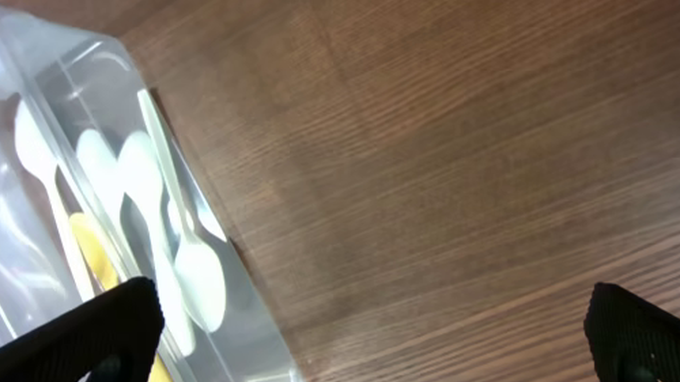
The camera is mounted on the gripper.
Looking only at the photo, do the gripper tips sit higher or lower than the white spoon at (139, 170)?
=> The gripper tips are lower in the photo.
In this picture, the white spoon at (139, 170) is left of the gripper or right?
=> That's left.
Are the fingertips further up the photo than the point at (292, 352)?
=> Yes.
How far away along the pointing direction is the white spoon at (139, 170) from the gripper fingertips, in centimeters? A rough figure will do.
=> 20 cm along the approach axis.
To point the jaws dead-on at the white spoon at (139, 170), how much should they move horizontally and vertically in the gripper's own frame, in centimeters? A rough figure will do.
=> Move 16 cm left and 7 cm down.
